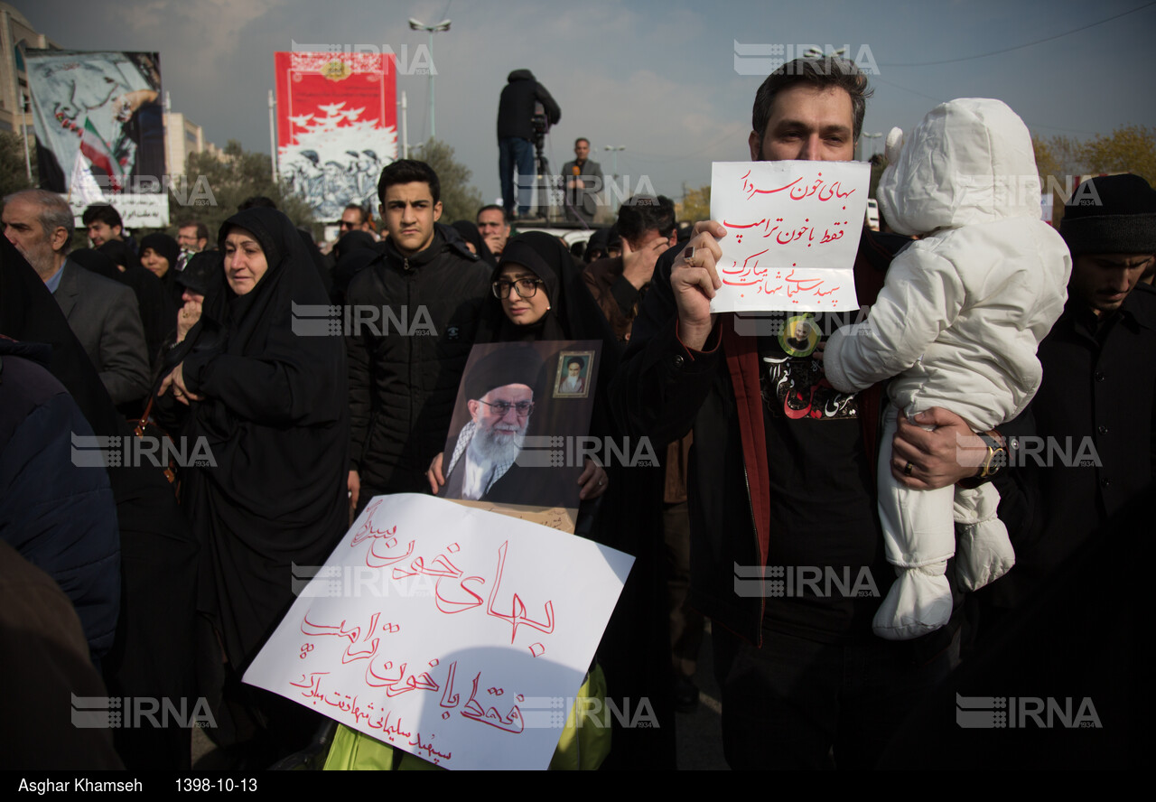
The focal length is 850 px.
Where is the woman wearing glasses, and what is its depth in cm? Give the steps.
Pixel: (525, 317)
Edge pixels: (486, 499), (560, 243)
Span in pixels = √((560 − 486)² + (499 − 243)²) = 266 px
Actual span ≈ 62.8 cm
Depth = focal length × actual span ÷ span in pixels = 850 × 62.8 ÷ 266 = 200.7 cm
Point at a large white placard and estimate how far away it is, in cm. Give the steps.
Pixel: (446, 632)
Edge pixels: (259, 653), (610, 615)
Span in pixels = √((610 − 259)² + (653 − 615)²) = 353 px
Actual span ≈ 54.4 cm
Depth = focal length × actual span ÷ span in pixels = 850 × 54.4 ÷ 353 = 131.0 cm
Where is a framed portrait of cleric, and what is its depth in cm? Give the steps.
Pixel: (523, 428)
Edge pixels: (490, 508), (553, 342)
Span in pixels = √((553 − 490)² + (508 − 342)²) = 178 px
Actual span ≈ 34.2 cm
Depth = focal length × actual span ÷ span in pixels = 850 × 34.2 ÷ 178 = 163.3 cm
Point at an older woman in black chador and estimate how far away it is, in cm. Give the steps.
Pixel: (261, 434)
Edge pixels: (261, 208), (271, 731)
Span in pixels = √((271 − 261)² + (731 − 208)²) = 523 px
Actual span ≈ 134.9 cm
Depth = focal length × actual span ÷ span in pixels = 850 × 134.9 ÷ 523 = 219.2 cm
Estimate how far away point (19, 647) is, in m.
0.759
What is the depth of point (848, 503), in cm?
123.0
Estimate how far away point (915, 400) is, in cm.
119.5
